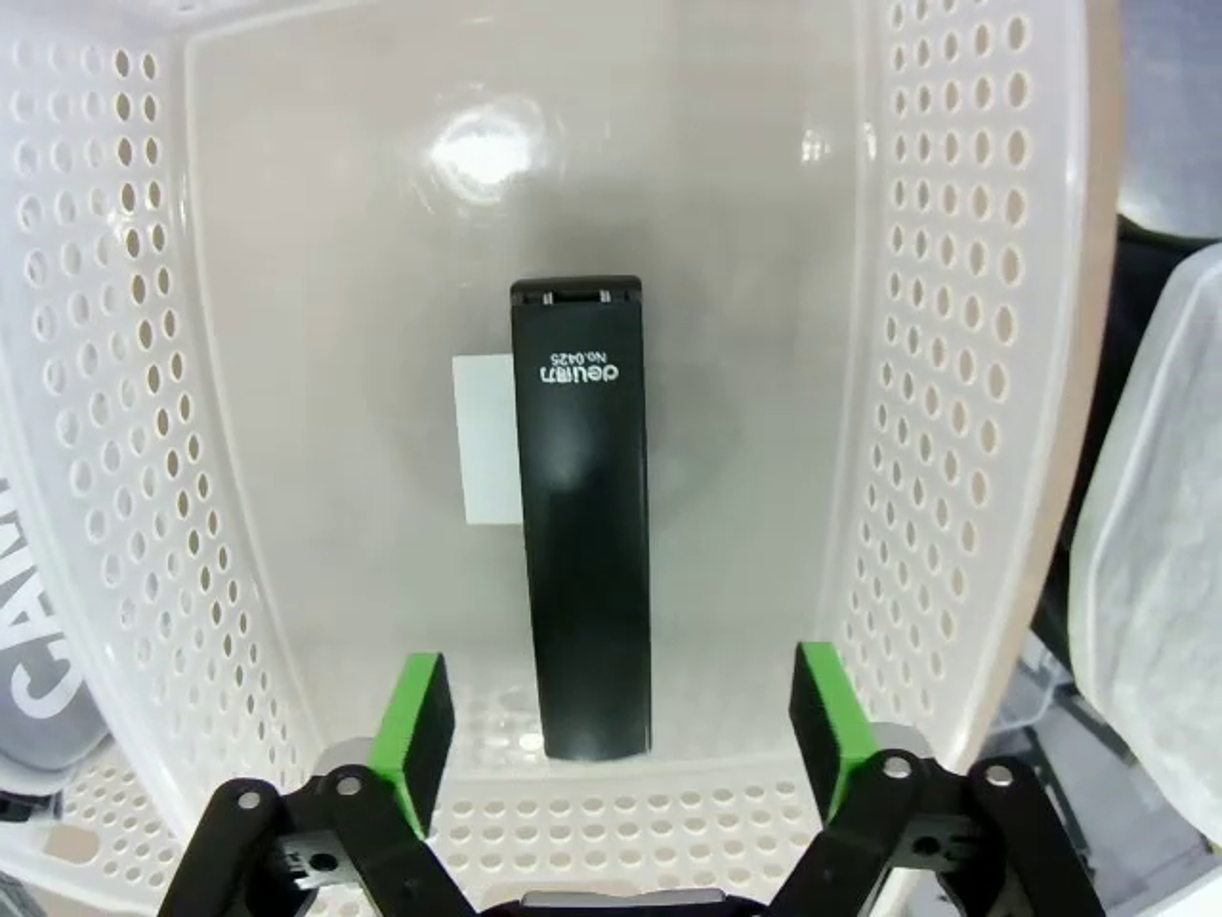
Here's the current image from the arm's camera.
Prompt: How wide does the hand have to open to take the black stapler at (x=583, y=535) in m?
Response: 0.027

